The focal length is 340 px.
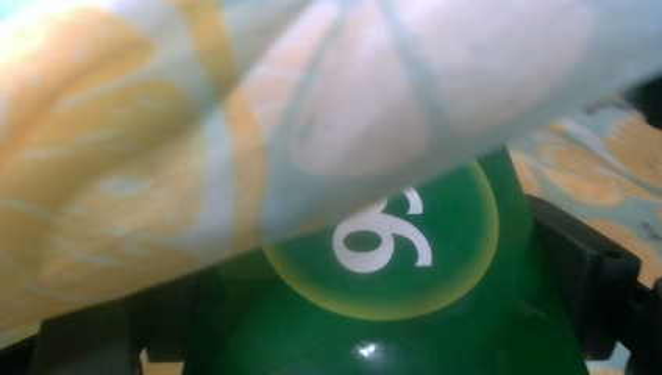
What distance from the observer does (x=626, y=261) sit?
63mm

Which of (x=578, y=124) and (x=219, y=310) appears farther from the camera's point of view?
(x=578, y=124)

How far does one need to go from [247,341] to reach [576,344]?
6.4cm

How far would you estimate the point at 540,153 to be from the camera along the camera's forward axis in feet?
0.61

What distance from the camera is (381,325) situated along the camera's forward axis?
6.5 centimetres

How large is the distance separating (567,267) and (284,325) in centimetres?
5.8

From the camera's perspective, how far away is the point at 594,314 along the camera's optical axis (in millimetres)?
65

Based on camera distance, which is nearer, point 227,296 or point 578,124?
point 227,296

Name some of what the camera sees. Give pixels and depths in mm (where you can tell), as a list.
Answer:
- green box [406, 311]: 66 mm
- translucent bag [194, 117]

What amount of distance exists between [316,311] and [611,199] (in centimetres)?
18.1

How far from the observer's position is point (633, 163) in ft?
0.61

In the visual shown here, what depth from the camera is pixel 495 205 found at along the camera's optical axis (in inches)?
2.95

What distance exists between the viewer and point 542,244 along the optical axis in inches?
2.87

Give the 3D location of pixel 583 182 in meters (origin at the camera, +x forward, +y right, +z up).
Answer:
(0.177, 0.133, 0.003)

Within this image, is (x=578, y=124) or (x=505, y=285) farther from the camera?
(x=578, y=124)

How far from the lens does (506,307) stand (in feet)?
0.22

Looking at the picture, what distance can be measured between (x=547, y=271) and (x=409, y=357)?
0.114ft

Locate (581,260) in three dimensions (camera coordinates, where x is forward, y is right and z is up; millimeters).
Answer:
(65, 48, -14)
